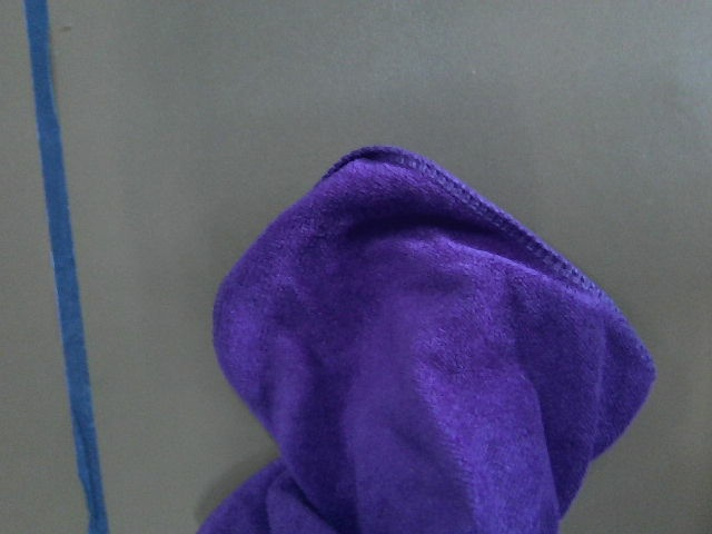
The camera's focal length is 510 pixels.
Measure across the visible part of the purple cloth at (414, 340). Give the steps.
Physical span: about 15.8 cm
Edge pixels: (214, 340), (639, 340)
Apparent span = 639 - 214 = 425 px
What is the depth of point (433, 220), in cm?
19.4
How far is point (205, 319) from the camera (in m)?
0.210
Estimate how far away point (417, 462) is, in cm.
15.6
